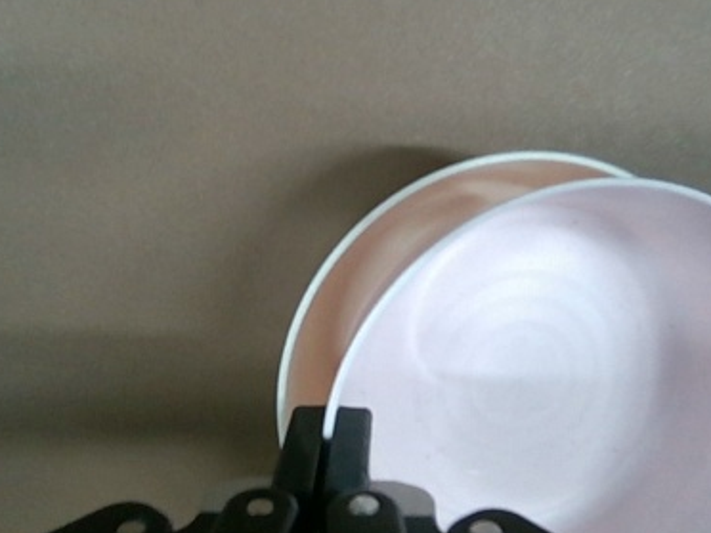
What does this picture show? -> A black gripper is holding the edge of a pale pink bowl, with an orange-pink bowl partly hidden beneath it, over a plain brown surface.
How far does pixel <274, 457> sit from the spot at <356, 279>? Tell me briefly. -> Estimated: 2.3 inches.
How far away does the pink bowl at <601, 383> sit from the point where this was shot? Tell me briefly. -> Estimated at 7.8 inches.
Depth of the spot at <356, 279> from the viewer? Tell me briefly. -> The spot at <356, 279> sits about 7.7 inches away.
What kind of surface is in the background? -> A plain brownish surface
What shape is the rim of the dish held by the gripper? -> Round
